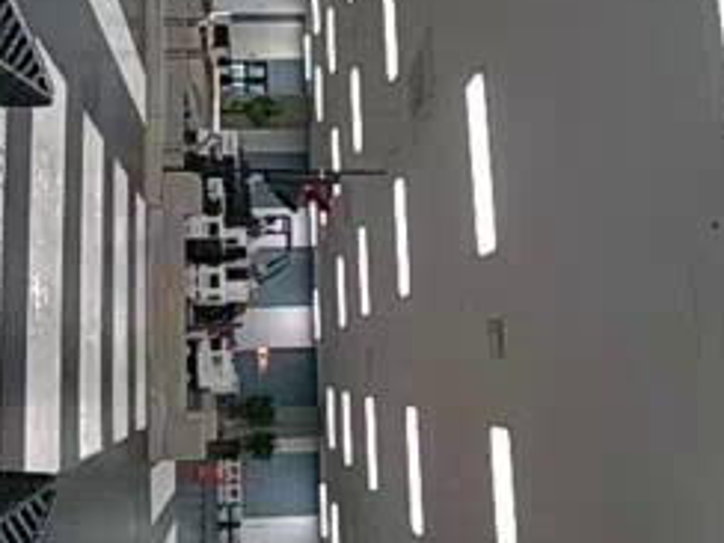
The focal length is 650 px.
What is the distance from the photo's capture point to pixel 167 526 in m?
7.24

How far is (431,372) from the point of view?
596.3cm

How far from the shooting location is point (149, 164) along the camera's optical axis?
20.948 ft

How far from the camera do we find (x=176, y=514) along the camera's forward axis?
8072mm

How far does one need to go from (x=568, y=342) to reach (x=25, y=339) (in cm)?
270.9

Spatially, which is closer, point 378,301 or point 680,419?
point 680,419

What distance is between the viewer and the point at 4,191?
2686 millimetres

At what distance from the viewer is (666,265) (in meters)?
2.66

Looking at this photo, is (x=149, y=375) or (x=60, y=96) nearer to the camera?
(x=60, y=96)

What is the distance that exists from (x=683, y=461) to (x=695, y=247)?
31.88 inches

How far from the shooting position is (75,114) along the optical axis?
384.3 centimetres

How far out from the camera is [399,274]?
280.72 inches

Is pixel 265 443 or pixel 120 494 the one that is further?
pixel 265 443

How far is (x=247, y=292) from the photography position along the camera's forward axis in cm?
1006.3

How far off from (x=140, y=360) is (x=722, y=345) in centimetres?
489.3

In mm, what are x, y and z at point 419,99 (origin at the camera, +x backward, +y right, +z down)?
(-6267, 525, -1638)

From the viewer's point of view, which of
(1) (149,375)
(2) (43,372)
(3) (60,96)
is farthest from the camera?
(1) (149,375)

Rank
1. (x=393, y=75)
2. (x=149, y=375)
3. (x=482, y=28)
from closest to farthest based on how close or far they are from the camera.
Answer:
1. (x=482, y=28)
2. (x=149, y=375)
3. (x=393, y=75)

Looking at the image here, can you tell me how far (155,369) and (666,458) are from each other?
512.0 centimetres

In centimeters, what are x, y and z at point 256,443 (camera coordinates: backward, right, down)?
(-1275.2, -214.8, 346.8)

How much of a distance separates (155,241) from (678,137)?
17.494 feet

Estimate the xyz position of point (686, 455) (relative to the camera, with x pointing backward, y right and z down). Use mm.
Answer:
(-2546, 1210, 696)

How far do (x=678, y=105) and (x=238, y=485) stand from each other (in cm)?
1202.1
